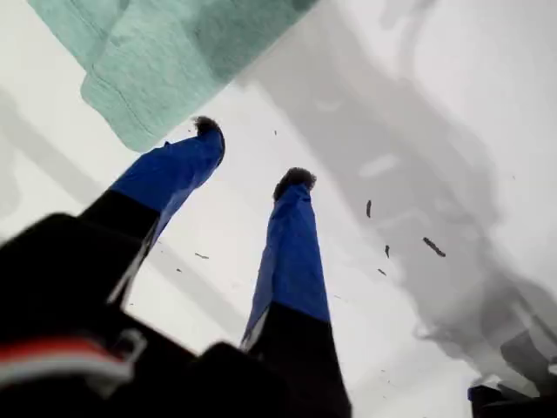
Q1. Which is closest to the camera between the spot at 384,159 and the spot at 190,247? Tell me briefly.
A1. It looks like the spot at 384,159 is nearer.

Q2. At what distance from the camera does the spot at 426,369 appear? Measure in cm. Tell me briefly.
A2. Roughly 28.7 centimeters.

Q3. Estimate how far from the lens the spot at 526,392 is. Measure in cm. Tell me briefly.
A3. Roughly 26.7 centimeters from the viewpoint.

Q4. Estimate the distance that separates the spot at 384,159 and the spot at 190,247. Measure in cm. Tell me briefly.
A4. Just about 15.2 centimeters.

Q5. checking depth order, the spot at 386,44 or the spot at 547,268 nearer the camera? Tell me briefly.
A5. Should be the spot at 386,44.

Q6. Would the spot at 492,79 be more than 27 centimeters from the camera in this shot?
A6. No.

